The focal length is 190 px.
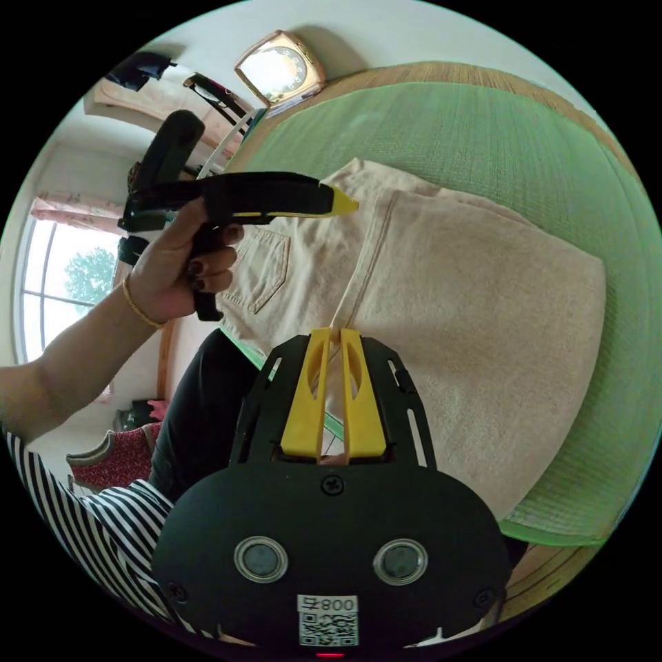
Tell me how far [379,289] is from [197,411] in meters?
0.416

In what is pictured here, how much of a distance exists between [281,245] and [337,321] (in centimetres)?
19.5

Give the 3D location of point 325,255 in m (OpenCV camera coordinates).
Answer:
(-0.009, -0.119, 0.265)

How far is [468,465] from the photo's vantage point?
14.5cm

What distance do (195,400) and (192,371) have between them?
7.6 centimetres

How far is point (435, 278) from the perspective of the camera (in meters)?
0.190

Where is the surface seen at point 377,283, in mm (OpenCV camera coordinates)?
(55, -65, 223)

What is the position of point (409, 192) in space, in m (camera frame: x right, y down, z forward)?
(0.107, -0.199, 0.209)

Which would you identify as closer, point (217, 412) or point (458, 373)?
point (458, 373)

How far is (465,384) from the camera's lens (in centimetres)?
16.4

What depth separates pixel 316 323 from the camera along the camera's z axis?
257 mm

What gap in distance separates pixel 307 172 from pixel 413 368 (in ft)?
1.536

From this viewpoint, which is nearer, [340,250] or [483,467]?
[483,467]

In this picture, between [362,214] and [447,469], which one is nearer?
[447,469]

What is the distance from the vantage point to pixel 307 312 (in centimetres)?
26.8

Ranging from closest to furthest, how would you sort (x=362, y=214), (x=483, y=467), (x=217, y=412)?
(x=483, y=467), (x=362, y=214), (x=217, y=412)

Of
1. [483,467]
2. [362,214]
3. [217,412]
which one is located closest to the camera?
[483,467]

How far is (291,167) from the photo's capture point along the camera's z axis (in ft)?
1.282

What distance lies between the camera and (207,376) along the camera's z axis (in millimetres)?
372

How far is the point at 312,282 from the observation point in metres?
0.271

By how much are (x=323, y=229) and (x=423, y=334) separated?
215 millimetres

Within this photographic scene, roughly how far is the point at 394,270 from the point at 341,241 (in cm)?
9.3

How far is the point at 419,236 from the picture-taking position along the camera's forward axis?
0.201 metres
